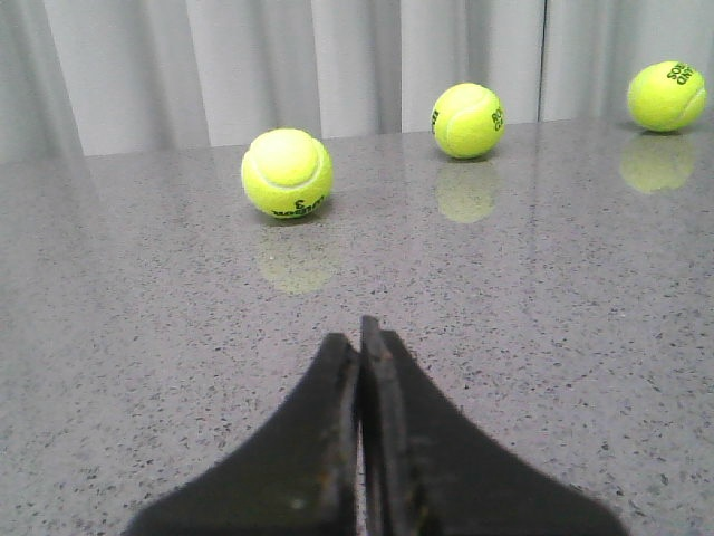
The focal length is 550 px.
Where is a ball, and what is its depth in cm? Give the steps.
Position in the image: (286, 168)
Opposite edges: (241, 173), (331, 173)
Span in the image = 331 - 241 = 90 px
Real span ≈ 6.6 cm
Distance from the camera = focal length · real span / span in the image = 550 · 6.6 / 90 = 40.3 cm
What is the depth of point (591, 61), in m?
0.61
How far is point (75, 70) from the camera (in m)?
0.62
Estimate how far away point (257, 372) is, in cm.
24.9
